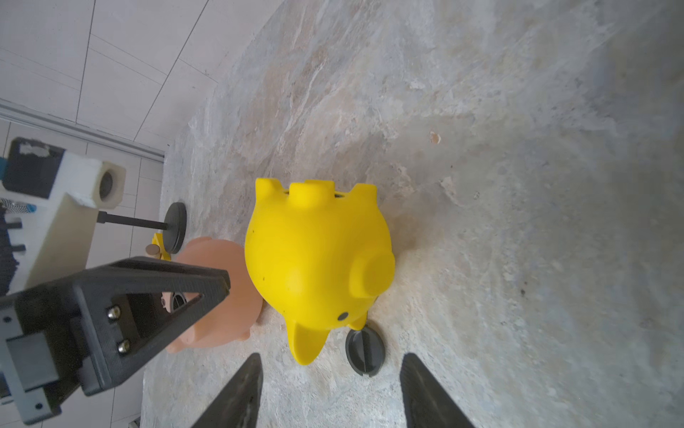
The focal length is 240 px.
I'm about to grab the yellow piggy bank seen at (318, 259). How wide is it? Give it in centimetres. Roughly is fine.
10 centimetres

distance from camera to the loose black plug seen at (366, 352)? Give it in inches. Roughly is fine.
8 inches

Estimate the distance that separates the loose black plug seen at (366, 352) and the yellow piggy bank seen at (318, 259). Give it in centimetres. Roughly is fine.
11 centimetres

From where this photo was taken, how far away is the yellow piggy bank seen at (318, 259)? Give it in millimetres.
135 millimetres

